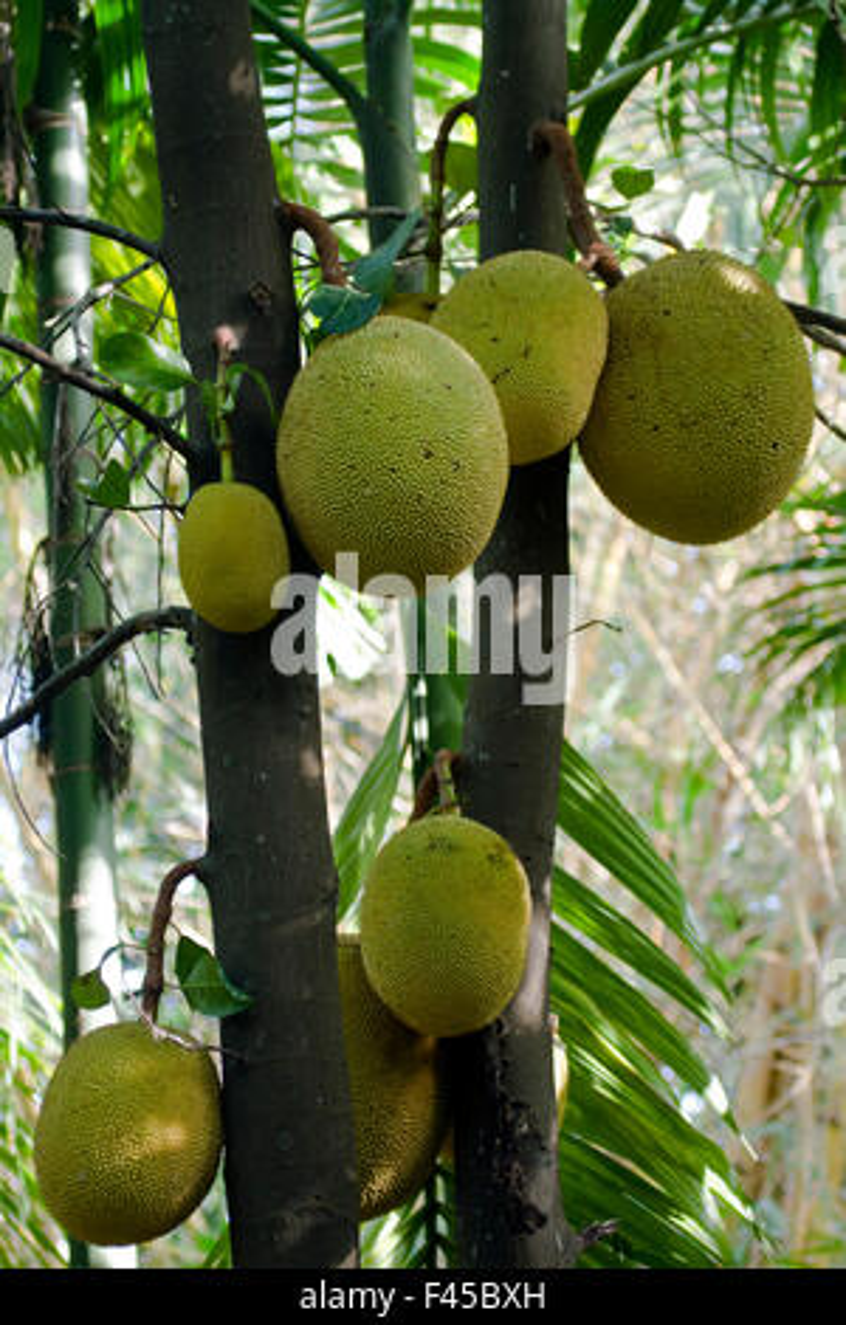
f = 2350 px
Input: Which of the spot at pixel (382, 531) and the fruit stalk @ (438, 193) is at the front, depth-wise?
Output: The spot at pixel (382, 531) is the nearer one.
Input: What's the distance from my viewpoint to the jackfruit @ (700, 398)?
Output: It's 2.49m away.
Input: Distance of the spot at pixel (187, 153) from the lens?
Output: The camera is 2.38m from the spot at pixel (187, 153).
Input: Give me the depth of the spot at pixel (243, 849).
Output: Roughly 2.33m from the viewpoint.
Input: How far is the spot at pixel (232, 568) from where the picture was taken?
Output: I'd estimate 2.21m.
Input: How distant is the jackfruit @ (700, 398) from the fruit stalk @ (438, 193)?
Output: About 0.38m, straight-line.
